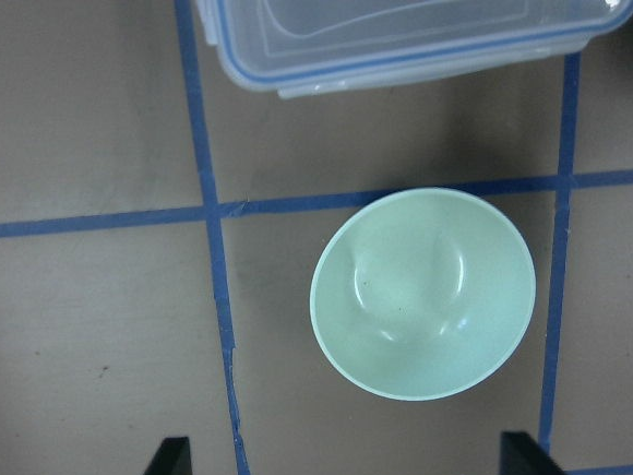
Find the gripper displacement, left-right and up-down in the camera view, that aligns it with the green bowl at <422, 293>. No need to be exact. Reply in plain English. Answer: 7 centimetres to the right and 1 centimetre up to line up with the green bowl at <422, 293>.
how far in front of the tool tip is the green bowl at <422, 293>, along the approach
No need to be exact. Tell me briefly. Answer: 20 centimetres along the approach axis.
